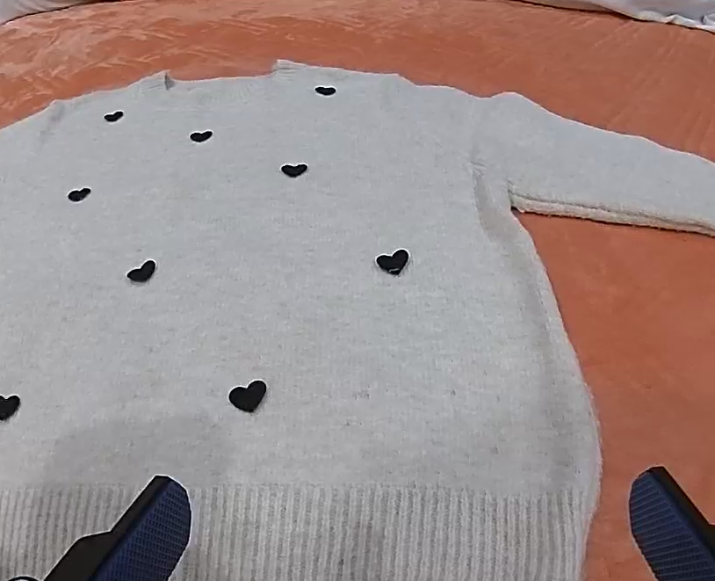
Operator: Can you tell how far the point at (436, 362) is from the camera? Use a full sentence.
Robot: The range from the camera to the point at (436, 362) is 28.8 centimeters.
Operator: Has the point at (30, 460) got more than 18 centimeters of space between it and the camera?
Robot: Yes.
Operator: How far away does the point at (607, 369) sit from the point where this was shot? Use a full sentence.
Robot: The distance between the lens and the point at (607, 369) is 29.3 centimeters.
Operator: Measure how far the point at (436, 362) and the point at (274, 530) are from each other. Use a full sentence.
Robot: In the real scene, the point at (436, 362) and the point at (274, 530) are separated by 12.4 centimeters, point to point.
